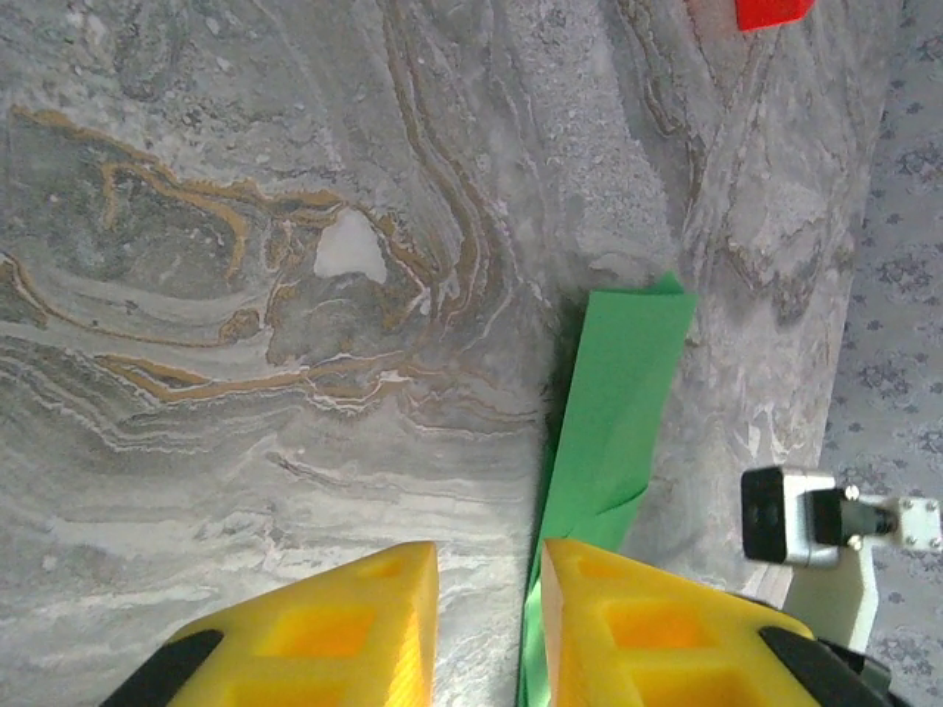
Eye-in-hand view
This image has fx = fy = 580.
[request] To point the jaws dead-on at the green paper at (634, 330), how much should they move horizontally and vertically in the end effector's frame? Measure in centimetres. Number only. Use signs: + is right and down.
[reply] [6.3, 2.5]
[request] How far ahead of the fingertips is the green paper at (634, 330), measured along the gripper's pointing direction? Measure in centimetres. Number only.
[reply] 15.8
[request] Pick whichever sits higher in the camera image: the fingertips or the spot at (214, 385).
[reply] the spot at (214, 385)
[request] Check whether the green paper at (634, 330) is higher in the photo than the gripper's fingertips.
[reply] yes
